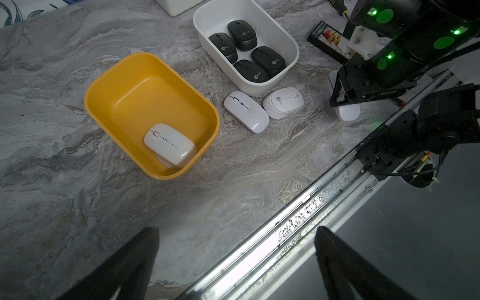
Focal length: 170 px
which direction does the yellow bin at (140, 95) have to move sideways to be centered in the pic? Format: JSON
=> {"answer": "right"}
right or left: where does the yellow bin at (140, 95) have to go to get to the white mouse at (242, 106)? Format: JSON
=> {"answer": "right"}
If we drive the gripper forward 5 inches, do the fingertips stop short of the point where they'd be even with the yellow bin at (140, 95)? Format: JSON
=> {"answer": true}
